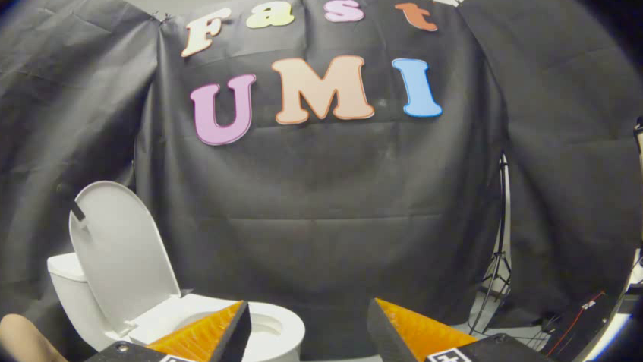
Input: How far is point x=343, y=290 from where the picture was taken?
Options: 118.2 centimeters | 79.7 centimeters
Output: 79.7 centimeters
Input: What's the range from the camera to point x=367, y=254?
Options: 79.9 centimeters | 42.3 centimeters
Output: 79.9 centimeters
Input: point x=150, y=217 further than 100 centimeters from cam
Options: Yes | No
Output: No
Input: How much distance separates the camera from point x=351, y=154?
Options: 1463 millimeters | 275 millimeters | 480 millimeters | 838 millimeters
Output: 838 millimeters
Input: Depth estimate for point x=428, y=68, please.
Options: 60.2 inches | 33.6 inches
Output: 33.6 inches
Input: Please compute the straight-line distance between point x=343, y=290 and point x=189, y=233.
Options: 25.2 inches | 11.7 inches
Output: 25.2 inches
